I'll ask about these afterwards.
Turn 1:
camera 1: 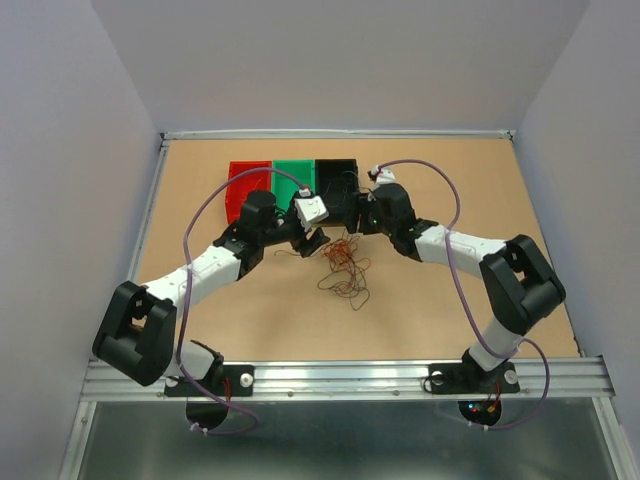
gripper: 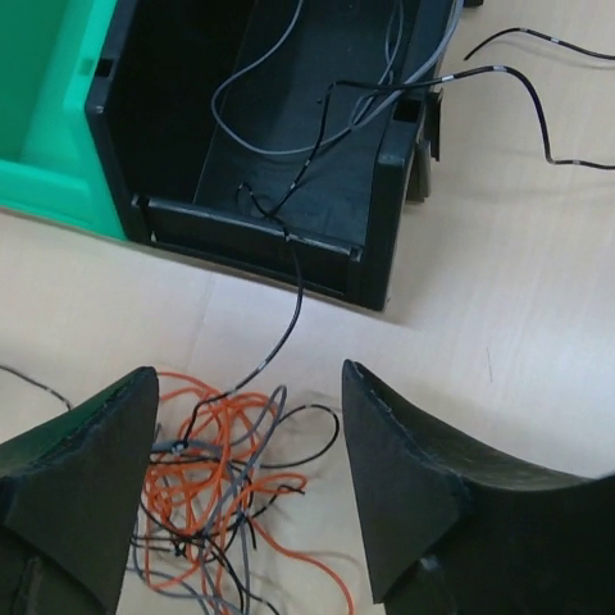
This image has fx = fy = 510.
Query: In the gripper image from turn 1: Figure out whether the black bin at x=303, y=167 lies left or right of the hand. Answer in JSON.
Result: {"estimate": "right"}
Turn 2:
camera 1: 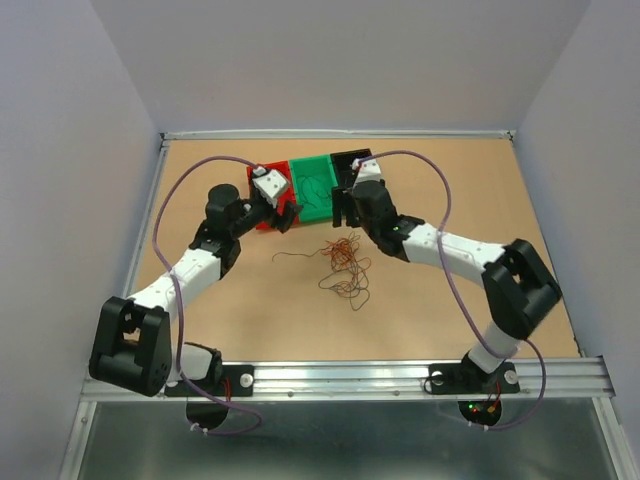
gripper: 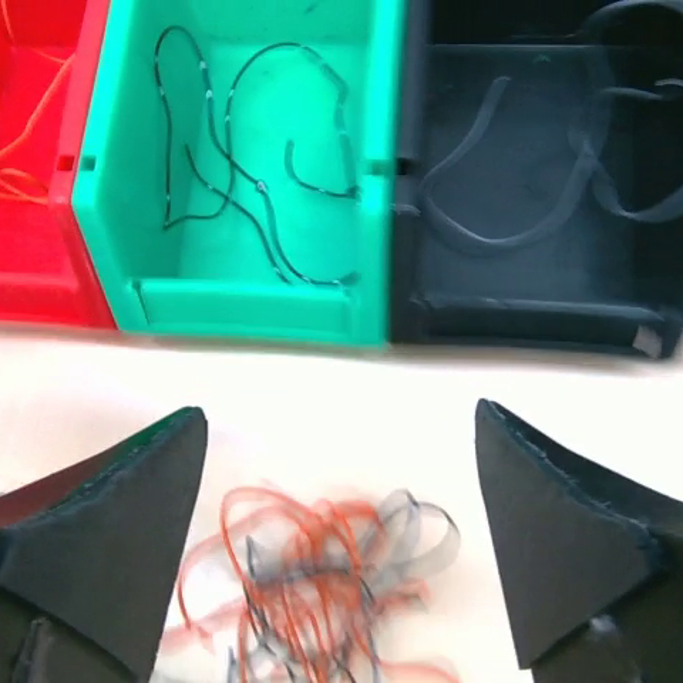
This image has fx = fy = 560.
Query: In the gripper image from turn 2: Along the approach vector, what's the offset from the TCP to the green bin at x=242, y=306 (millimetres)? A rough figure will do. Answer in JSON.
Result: {"estimate_mm": 85}
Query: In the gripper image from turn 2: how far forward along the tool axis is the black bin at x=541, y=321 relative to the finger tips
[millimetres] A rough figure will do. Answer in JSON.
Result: {"estimate_mm": 70}
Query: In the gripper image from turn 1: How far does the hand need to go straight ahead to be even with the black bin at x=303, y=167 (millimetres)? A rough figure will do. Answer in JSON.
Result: {"estimate_mm": 121}
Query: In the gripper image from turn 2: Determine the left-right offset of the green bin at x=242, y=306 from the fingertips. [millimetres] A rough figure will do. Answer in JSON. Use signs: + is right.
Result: {"right_mm": -43}
